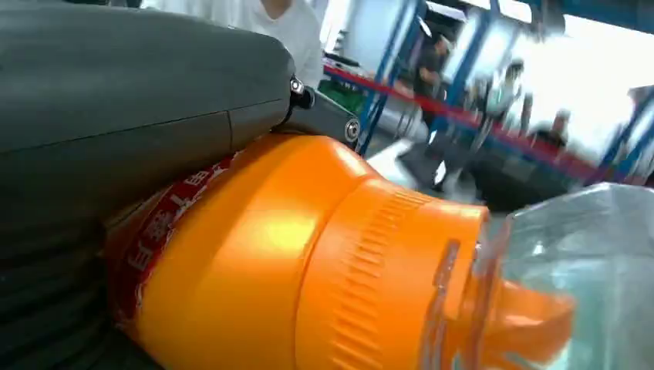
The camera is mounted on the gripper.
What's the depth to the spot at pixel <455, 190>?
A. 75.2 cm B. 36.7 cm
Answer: A. 75.2 cm
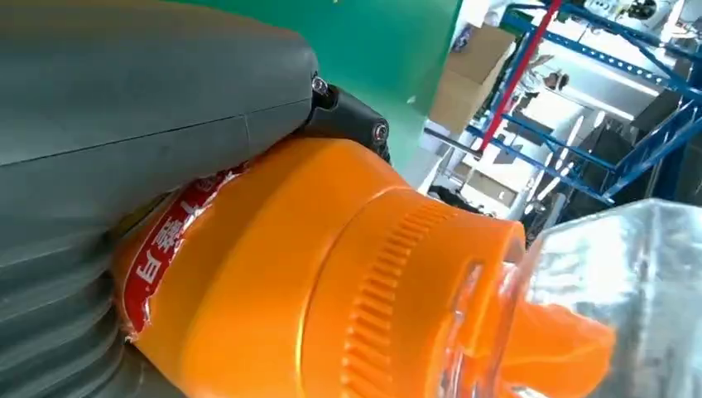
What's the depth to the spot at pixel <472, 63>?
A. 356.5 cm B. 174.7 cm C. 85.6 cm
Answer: C. 85.6 cm
